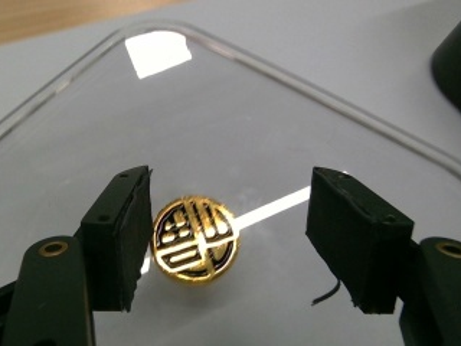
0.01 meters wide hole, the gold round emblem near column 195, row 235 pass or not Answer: nope
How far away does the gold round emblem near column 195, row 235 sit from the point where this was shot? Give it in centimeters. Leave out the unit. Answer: 11.0
